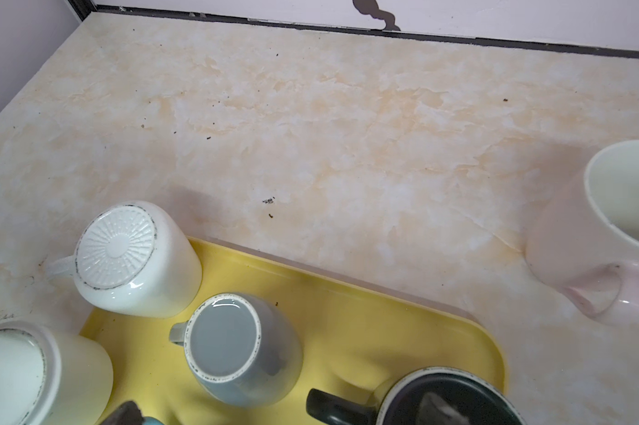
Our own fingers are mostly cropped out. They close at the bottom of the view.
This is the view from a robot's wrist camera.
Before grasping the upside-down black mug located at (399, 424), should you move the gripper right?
Yes.
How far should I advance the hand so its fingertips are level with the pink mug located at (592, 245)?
The pink mug located at (592, 245) lies ahead of the gripper tips, along the gripper axis, by 0.120 meters.
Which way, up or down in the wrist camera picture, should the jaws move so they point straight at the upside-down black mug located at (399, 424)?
In the wrist camera frame, the gripper points at the upside-down black mug located at (399, 424) by going down.
